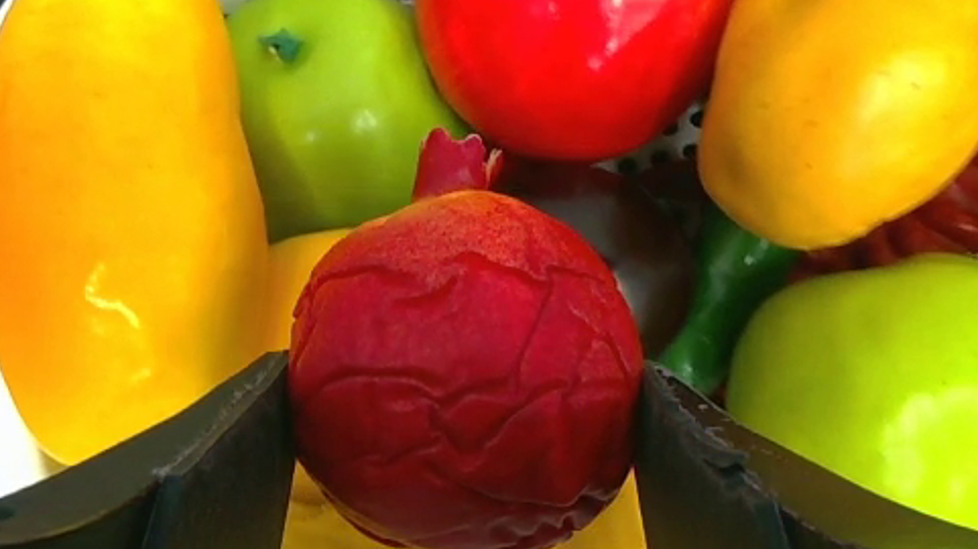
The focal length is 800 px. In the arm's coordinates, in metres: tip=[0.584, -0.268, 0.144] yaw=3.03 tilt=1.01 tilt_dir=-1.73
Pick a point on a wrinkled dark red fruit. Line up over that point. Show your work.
Wrinkled dark red fruit: pixel (466, 373)
Where the gripper would land: (468, 380)
Error right in the picture ~ -0.003 m
Error up in the picture ~ 0.001 m
Picture right, in the arm's axes = (cos(yaw), sin(yaw)) = (cos(3.03), sin(3.03)) = (-0.994, 0.111)
Picture up, in the arm's axes = (-sin(yaw), cos(yaw)) = (-0.111, -0.994)
Move = error right * picture right + error up * picture up = -0.003 * (-0.994, 0.111) + 0.001 * (-0.111, -0.994) = (0.003, -0.001) m
Target = tip + move = (0.584, -0.268) + (0.003, -0.001) = (0.587, -0.269) m
Length of the move = sqrt(0.003**2 + (-0.001)**2) = 0.003 m
Lined up before the move (within 0.02 m)? 0.003 < 0.02, so yes
